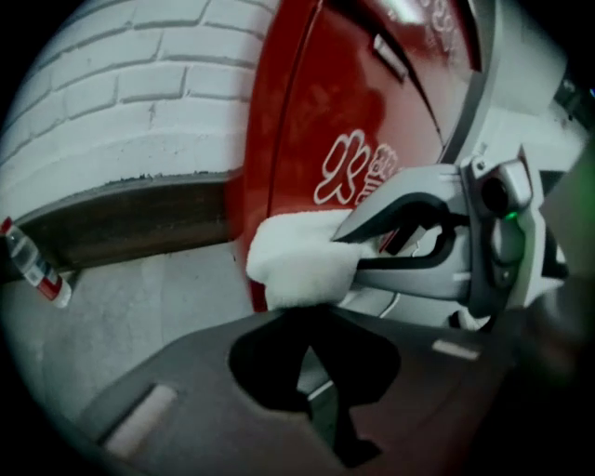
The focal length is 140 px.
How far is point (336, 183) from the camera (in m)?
0.101
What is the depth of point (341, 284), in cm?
9.0
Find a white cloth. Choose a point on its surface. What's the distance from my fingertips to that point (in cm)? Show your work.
Where the fingertips would meet: at (311, 299), depth ≈ 11.0 cm
White cloth: at (302, 268), depth ≈ 8.7 cm
Ahead = object depth − fingertip depth = 8.7 − 11.0 = -2.3 cm
Right of the fingertips ≈ -0.7 cm
Down from the fingertips ≈ -3.3 cm
Total distance = √(ahead² + right² + down²) = √((-2.3)² + (-0.7)² + (-3.3)²) = 4.1 cm
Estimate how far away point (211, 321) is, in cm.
18.6
